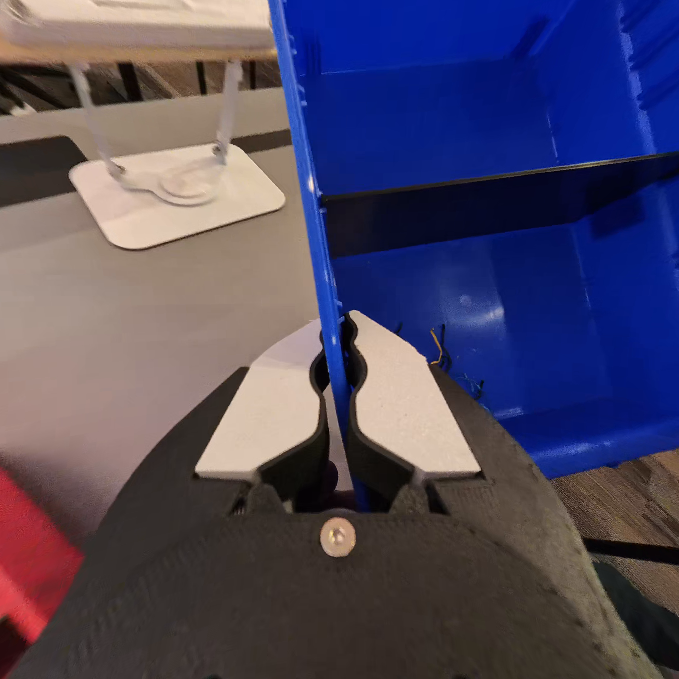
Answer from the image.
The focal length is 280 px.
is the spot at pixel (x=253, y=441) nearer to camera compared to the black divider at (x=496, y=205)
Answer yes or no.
Yes.
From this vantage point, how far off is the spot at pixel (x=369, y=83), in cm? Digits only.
20
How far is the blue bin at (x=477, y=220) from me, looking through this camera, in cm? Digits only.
17
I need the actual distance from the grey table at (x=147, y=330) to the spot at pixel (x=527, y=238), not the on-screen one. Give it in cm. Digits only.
33
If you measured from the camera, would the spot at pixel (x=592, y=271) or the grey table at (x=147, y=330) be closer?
spot at pixel (x=592, y=271)
